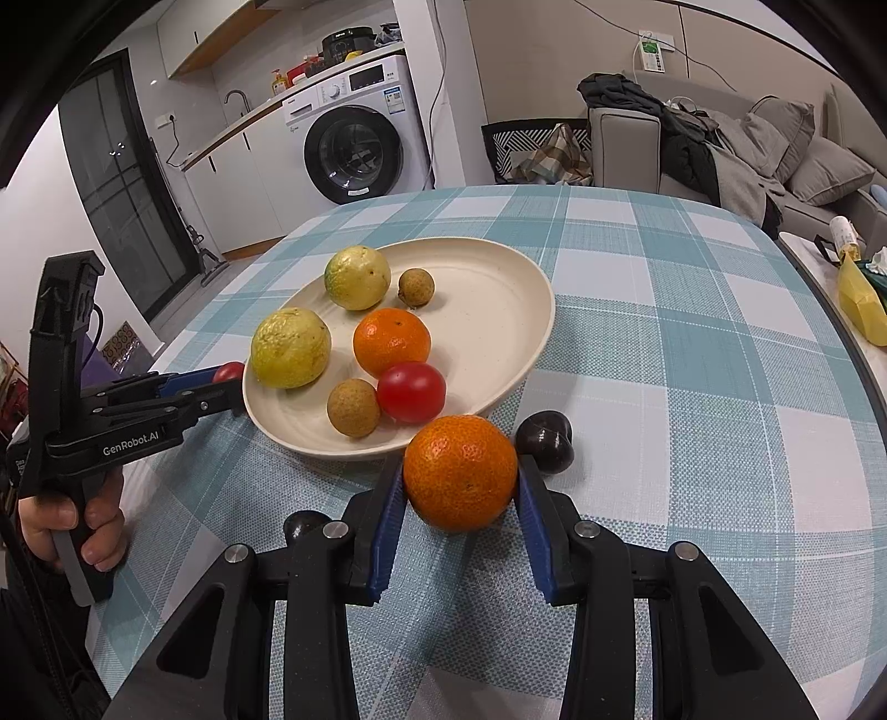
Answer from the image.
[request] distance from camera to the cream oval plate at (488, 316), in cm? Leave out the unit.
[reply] 21.5
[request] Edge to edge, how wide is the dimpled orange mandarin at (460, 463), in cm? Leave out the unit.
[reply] 3.7
